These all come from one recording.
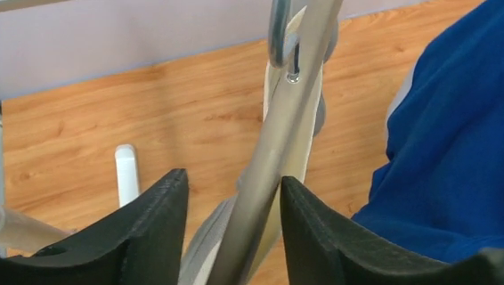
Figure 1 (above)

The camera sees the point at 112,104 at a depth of 64 cm.
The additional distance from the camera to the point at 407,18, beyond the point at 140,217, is 63 cm.
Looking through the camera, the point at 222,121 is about 64 cm away.
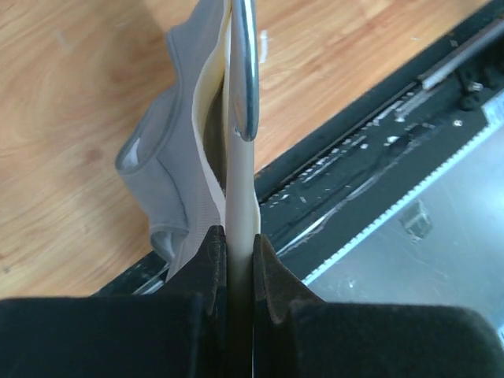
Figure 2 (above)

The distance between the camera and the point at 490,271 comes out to 56 cm.
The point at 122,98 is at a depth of 33 cm.
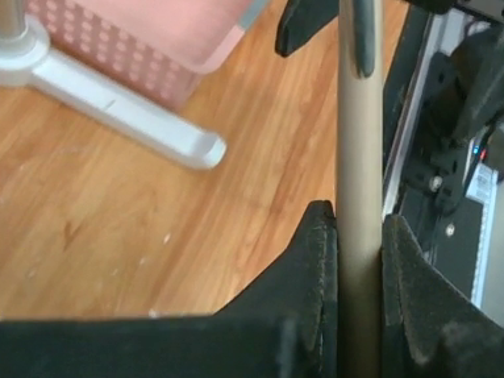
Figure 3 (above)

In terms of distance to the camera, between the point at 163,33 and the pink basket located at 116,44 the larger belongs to the point at 163,33.
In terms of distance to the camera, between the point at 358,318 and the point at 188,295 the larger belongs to the point at 188,295.
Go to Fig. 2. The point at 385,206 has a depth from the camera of 46 cm.
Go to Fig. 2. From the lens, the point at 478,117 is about 48 cm away.
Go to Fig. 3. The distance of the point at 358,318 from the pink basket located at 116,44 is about 41 cm.
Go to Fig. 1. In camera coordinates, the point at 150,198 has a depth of 11 cm.
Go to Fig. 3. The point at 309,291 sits 9 cm from the camera.
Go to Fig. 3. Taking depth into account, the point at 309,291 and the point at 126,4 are 52 cm apart.
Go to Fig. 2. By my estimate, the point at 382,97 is 43 cm from the camera.
